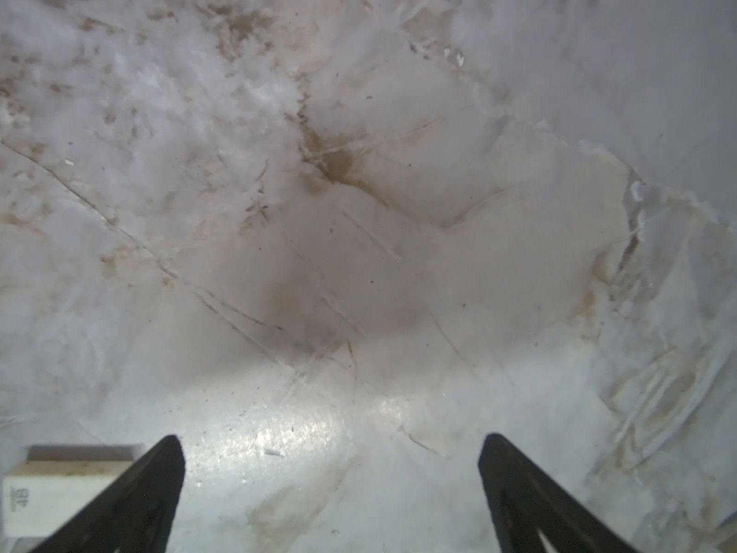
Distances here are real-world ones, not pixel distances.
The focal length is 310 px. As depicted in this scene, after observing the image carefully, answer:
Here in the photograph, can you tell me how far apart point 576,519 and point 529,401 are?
0.282 ft

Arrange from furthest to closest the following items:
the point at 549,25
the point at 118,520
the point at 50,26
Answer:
the point at 549,25 → the point at 50,26 → the point at 118,520

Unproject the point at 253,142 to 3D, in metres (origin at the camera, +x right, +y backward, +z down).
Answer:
(-0.046, -0.118, -0.049)

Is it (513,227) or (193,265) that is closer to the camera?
(193,265)

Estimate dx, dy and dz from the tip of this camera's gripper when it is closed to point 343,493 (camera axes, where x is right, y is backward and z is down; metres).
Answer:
(-0.001, -0.043, 0.040)

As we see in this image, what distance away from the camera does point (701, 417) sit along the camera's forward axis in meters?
0.166

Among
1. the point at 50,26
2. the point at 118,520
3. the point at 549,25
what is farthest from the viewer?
the point at 549,25

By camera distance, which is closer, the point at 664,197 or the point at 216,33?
the point at 216,33

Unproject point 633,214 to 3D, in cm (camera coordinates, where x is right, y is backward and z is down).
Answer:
(11.4, -15.0, -2.5)

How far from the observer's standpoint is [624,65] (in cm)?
14.3

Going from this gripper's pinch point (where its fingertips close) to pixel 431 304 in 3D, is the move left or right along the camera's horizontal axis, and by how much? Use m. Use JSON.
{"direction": "right", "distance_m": 0.036}

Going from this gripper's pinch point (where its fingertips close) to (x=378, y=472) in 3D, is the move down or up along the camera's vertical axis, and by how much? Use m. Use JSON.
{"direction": "down", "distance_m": 0.031}

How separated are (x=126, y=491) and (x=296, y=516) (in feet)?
0.297

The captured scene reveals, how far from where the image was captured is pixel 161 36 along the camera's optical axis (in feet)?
0.358

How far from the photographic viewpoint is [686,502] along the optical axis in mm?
169

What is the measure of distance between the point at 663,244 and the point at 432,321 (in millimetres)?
109

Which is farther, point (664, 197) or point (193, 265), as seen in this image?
point (664, 197)

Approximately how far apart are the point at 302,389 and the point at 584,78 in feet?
0.556

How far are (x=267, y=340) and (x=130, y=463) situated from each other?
74 millimetres

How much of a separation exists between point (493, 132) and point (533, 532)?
12.8 cm

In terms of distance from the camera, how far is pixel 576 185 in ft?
0.472

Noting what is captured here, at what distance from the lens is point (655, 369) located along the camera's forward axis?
159mm

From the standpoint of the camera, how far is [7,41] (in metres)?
0.100

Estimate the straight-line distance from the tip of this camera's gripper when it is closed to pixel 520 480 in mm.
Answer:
49

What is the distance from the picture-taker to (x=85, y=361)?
0.114m

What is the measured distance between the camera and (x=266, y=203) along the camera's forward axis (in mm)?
121

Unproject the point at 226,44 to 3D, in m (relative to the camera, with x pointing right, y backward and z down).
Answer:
(-0.055, -0.113, -0.083)
